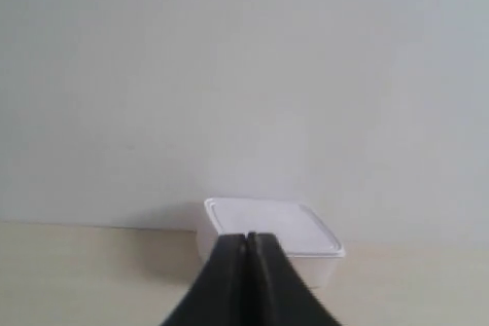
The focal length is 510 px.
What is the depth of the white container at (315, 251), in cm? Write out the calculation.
Actual size ≈ 19.8 cm
Edge pixels: (200, 220), (344, 254)
Size in pixels = √((344 - 200)² + (254 - 220)²) = 148 px
Depth = focal length · actual size / size in pixels = 510 · 19.8 / 148 = 68.2 cm
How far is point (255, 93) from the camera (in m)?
0.66
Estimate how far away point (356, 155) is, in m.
0.75
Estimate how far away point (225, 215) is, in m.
0.68
